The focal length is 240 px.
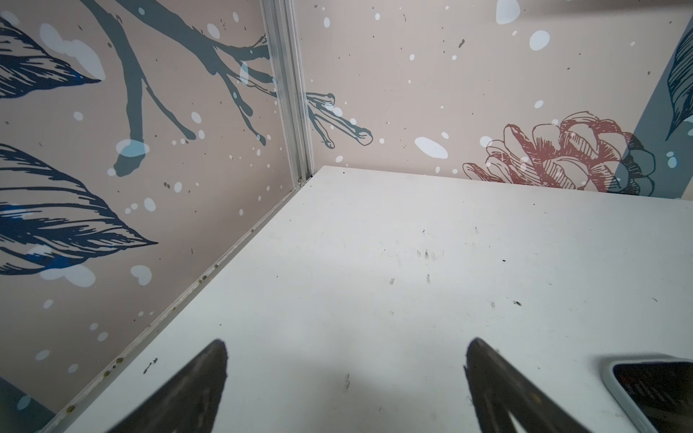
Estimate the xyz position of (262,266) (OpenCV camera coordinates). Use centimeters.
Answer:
(-10.1, 6.4, 30.0)

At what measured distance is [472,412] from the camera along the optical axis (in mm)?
171

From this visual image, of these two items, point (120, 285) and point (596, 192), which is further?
point (596, 192)

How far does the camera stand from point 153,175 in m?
0.28

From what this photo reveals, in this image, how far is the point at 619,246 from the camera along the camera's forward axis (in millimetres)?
290

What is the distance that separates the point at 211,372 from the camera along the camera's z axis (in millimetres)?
84

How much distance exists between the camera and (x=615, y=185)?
0.39m

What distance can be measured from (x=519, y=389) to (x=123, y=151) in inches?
13.80

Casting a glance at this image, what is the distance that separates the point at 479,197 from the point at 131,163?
1.537ft

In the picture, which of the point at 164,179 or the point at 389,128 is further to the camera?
the point at 389,128

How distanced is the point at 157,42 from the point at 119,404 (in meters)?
0.33

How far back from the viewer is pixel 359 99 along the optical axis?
462 mm

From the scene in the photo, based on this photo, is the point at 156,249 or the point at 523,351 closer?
the point at 523,351

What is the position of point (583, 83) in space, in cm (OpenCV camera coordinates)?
(34.4, -17.3, 35.1)

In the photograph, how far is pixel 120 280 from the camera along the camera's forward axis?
263mm

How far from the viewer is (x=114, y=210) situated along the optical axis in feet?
0.82

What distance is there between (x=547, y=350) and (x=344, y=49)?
47.0 centimetres
